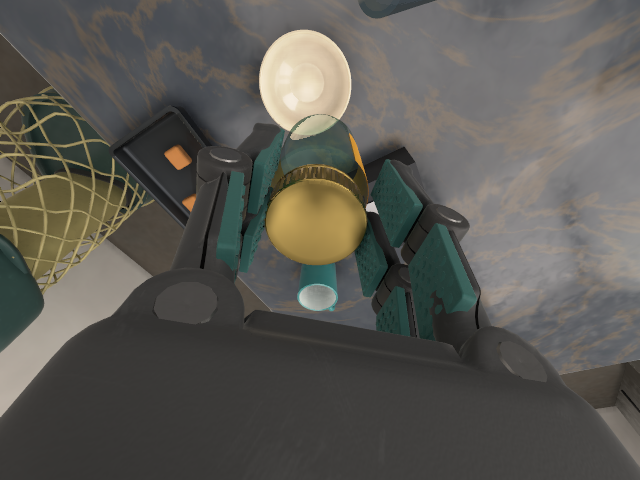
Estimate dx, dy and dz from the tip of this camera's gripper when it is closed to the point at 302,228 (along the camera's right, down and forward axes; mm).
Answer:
(-10, 10, 6)

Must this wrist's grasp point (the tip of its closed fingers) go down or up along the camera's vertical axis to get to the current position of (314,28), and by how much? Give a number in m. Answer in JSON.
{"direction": "up", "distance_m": 0.262}

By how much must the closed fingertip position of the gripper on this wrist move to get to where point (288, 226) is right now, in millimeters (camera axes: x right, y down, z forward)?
(-17, 9, 5)

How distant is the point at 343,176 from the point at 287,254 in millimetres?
50

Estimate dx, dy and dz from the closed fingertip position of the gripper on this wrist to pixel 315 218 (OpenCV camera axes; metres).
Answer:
(-0.003, 0.006, 0.002)

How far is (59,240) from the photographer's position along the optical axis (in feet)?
3.063

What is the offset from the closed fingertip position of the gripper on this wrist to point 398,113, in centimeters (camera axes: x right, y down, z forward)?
(12.0, -17.9, 28.7)

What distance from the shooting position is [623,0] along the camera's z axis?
33.4 cm

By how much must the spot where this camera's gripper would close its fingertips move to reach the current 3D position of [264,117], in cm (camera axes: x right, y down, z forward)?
(-8.8, -17.6, 29.4)

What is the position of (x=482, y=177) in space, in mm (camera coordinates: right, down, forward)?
(286, -110, 476)

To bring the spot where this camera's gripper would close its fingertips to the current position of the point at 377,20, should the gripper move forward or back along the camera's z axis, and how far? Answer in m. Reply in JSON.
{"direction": "forward", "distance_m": 0.221}

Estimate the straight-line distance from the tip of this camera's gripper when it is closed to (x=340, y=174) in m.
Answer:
0.018

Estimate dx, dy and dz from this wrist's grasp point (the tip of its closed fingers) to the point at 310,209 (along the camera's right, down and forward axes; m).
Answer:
(-0.006, 0.002, -0.001)

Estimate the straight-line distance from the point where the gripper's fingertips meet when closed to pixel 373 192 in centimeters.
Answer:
3.0

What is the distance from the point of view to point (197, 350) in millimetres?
32

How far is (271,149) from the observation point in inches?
3.88

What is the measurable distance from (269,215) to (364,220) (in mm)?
46

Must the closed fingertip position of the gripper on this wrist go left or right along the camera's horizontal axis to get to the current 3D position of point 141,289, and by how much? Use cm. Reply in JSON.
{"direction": "left", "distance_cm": 2.6}

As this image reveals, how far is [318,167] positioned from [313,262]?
50 millimetres

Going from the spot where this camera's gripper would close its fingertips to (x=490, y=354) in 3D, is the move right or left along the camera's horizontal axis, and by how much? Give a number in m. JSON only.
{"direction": "right", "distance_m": 0.028}
